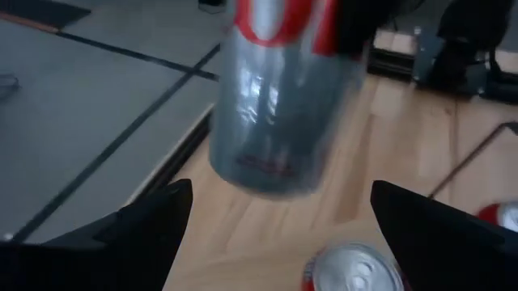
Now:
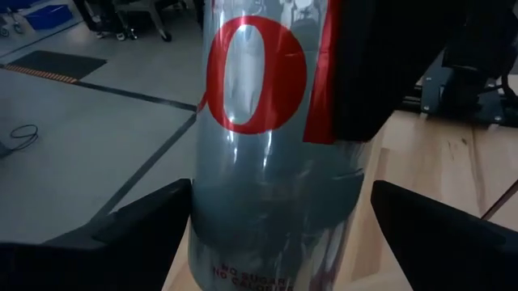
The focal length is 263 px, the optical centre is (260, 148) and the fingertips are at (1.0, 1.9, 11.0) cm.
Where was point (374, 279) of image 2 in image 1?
[352, 224]
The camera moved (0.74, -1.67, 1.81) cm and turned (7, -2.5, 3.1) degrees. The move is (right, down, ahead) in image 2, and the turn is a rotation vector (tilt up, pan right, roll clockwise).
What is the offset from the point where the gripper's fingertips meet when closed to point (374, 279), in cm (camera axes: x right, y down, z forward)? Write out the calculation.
Match in image 1: (352, 224)
Lens distortion: small
With the camera's turn undone = (352, 224) rotated by (-7, 2.5, -3.1) degrees = (375, 256)
Shift in y = 256 - 279 = -23 px
Pixels from centre = 256 - 148 = 108 px
Depth = (focal length * move down - pixels from centre * move ahead) / shift = (263 * (-1.67) - 108 * 1.81) / (-23) = (-439.21 - 195.48) / (-23) = -634.69 / (-23) = 27.6 cm
Right of the camera ≈ 12.1 cm
Down from the camera ≈ 14.0 cm
Offset = (right, down, depth) - fingertips = (12.1, 14.0, 27.6) - (1.0, 1.9, 11.0) = (11.1, 12.1, 16.6) cm
Between the fingers? no
